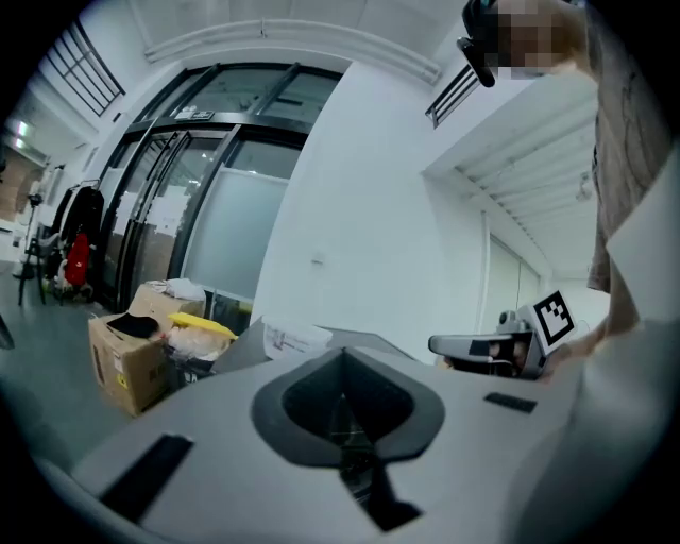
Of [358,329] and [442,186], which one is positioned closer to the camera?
[358,329]

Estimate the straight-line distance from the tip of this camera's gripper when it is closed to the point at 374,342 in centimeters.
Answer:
59.7

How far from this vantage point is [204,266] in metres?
1.238

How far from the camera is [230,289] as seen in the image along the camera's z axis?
1.279m

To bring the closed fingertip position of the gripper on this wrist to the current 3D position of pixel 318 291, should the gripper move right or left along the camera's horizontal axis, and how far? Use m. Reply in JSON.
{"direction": "left", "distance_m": 0.165}

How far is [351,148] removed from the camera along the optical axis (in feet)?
4.069

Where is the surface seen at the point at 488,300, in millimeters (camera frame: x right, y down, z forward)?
(1741, 351, 1484)

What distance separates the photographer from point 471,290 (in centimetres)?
147.4

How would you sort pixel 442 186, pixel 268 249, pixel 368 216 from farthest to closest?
pixel 442 186 > pixel 368 216 > pixel 268 249

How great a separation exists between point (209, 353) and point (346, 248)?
1077 millimetres

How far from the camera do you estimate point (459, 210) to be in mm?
1506

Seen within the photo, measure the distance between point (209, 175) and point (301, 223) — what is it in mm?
1191

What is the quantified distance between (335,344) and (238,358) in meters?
0.314

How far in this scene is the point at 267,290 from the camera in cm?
103.9

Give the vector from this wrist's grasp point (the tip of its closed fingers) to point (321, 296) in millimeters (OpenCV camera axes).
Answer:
(-143, 135, 1012)

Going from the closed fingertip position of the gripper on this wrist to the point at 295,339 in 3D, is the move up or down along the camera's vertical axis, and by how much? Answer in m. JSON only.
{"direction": "down", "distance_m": 0.089}

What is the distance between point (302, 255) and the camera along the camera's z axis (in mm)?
1110

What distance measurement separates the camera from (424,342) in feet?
4.198

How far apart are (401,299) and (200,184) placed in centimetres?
217.9

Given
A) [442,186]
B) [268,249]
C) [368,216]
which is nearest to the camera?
[268,249]

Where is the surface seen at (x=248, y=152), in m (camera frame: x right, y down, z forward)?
(-1.048, -1.343, 1.432)

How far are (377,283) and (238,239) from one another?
1.279 meters

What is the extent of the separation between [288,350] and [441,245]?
1575mm

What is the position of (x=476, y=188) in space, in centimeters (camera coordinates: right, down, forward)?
(167.1, -100.9, 149.6)

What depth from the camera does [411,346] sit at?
125.0 centimetres

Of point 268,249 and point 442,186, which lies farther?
point 442,186

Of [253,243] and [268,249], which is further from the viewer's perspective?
[253,243]
